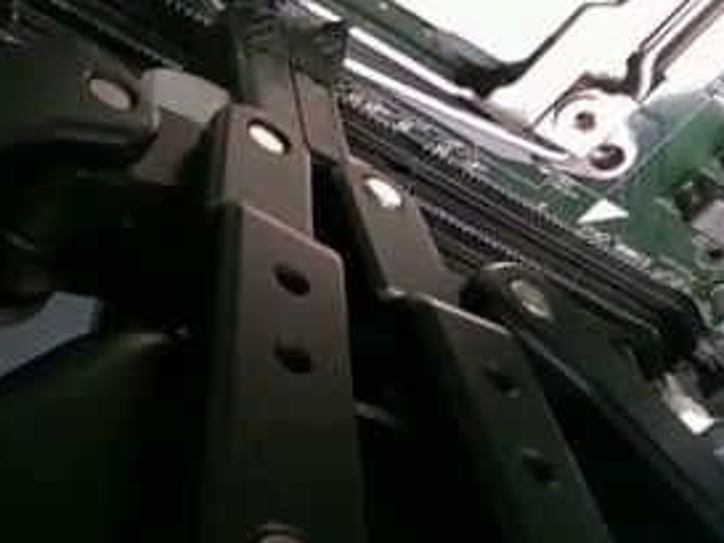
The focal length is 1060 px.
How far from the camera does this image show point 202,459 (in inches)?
2.76

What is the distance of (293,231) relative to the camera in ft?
0.332

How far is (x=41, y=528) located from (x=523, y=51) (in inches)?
4.56

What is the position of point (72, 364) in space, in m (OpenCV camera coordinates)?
(-0.023, 0.007, 0.081)

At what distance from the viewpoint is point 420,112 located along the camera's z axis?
6.89 inches

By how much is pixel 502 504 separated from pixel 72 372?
3.3 centimetres

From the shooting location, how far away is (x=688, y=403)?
0.203 meters

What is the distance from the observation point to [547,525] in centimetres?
8.3

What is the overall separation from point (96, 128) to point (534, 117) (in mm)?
88

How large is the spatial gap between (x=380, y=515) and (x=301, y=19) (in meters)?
0.090

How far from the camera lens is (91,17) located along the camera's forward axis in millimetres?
154

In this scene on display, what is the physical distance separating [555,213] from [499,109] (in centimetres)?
3.0

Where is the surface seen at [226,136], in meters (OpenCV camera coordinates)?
(-0.015, -0.015, 0.113)

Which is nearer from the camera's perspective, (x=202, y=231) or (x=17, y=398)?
(x=17, y=398)

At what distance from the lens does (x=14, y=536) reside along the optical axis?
66 mm

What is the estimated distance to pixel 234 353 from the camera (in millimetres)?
80

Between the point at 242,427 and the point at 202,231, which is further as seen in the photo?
the point at 202,231

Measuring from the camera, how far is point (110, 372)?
8.2cm

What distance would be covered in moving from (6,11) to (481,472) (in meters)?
0.101

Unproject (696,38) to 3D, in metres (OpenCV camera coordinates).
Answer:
(0.050, -0.036, 0.166)
